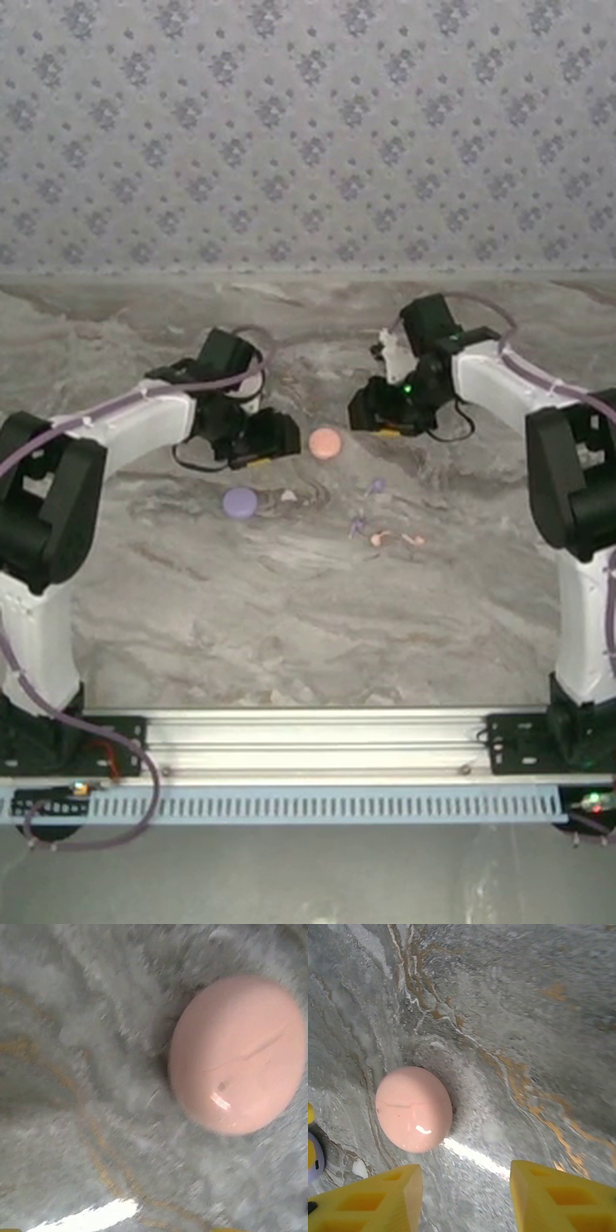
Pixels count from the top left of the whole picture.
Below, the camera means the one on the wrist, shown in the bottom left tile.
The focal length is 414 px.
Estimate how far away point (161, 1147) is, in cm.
14.1
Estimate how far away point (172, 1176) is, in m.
0.147
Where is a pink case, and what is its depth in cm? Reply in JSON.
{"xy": [238, 1053], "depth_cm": 11.9}
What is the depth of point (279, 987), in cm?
12.7
